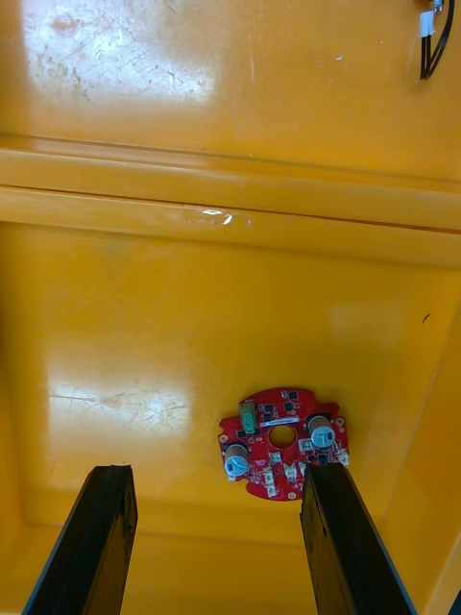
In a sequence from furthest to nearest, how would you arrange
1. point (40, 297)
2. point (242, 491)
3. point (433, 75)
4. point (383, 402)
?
1. point (242, 491)
2. point (383, 402)
3. point (40, 297)
4. point (433, 75)

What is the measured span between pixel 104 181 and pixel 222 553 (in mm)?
310

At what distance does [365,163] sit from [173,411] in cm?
20.7

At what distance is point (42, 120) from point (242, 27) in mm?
119

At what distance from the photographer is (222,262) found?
235 mm

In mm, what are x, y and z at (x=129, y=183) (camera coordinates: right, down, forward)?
(-39, -48, 158)

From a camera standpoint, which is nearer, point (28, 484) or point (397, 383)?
point (397, 383)

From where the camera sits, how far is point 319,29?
19.1 centimetres

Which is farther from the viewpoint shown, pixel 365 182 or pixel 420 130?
pixel 420 130

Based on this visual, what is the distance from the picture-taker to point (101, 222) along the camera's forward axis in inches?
6.47

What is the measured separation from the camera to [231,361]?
259mm

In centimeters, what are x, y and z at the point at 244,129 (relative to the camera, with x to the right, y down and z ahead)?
(1.3, -9.3, 20.8)

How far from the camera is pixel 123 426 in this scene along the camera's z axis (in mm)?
281

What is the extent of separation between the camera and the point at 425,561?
0.253 meters

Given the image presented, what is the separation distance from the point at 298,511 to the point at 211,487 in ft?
0.245

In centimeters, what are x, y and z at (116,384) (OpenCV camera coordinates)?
(-7.4, 6.2, 26.8)

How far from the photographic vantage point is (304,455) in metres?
0.271

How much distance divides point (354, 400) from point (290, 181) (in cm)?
17.7

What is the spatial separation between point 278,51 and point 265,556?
14.44 inches

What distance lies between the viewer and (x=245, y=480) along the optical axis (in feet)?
0.972

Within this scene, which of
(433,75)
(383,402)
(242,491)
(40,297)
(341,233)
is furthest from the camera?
(242,491)

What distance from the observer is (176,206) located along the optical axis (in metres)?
0.161

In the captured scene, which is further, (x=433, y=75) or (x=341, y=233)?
(x=433, y=75)
